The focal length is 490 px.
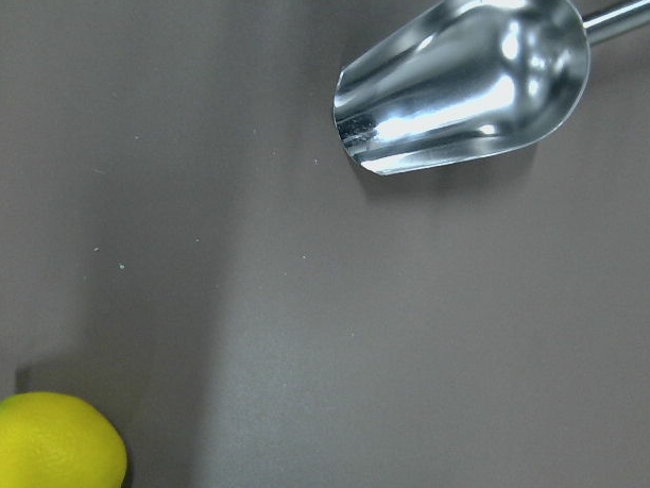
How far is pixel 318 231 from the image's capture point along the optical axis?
0.326 metres

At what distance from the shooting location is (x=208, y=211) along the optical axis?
12.61 inches

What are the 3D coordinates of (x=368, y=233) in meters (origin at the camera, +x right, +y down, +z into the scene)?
(0.029, -0.007, 0.328)

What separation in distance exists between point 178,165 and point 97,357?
13.8cm

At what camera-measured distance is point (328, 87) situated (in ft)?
1.047

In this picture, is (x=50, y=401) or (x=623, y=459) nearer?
(x=50, y=401)

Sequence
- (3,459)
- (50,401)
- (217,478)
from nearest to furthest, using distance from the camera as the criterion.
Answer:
1. (3,459)
2. (50,401)
3. (217,478)

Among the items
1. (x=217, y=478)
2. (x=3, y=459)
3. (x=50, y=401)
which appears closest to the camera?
(x=3, y=459)

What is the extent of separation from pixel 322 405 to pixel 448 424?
0.292ft

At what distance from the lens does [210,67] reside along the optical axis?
0.313 meters

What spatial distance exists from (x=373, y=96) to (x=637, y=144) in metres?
0.188

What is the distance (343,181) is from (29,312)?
22.2cm

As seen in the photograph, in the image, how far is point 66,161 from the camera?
0.312 m

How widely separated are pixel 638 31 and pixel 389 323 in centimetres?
25.8

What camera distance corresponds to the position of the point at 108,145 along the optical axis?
31.3 centimetres

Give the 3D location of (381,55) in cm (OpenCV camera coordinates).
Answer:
(3.5, -11.4, 29.8)

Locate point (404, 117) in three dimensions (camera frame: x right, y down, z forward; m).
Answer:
(0.049, -0.078, 0.302)

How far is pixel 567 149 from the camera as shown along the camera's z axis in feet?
1.089

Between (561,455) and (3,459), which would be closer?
(3,459)

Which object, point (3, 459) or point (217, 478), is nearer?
point (3, 459)

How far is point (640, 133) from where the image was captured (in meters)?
0.334

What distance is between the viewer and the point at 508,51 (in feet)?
0.957

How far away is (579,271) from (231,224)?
0.239 meters
